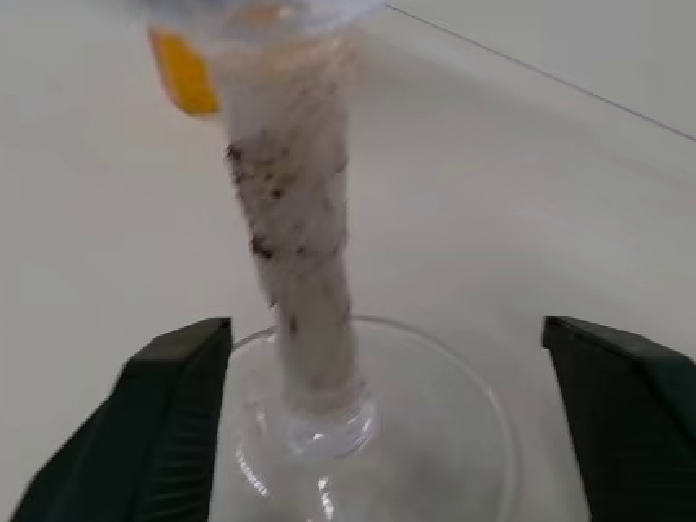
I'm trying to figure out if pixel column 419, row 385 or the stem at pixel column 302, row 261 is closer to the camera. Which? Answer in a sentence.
Between pixel column 419, row 385 and the stem at pixel column 302, row 261, the lens is nearest to the stem at pixel column 302, row 261.
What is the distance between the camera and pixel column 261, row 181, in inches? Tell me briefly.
The depth of pixel column 261, row 181 is 2.9 inches.
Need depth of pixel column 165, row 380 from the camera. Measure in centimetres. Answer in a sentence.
In camera coordinates, pixel column 165, row 380 has a depth of 7.2 centimetres.
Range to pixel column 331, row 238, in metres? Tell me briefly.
Pixel column 331, row 238 sits 0.083 metres from the camera.
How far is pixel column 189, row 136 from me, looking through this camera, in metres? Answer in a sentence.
The distance between the lens and pixel column 189, row 136 is 0.221 metres.
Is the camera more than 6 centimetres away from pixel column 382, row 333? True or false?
True.
